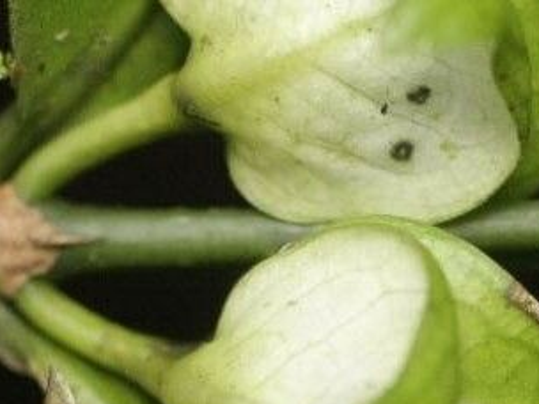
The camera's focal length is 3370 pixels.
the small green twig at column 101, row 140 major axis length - 0.01 meters
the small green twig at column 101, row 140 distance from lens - 0.20 meters
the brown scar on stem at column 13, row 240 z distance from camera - 0.21 meters
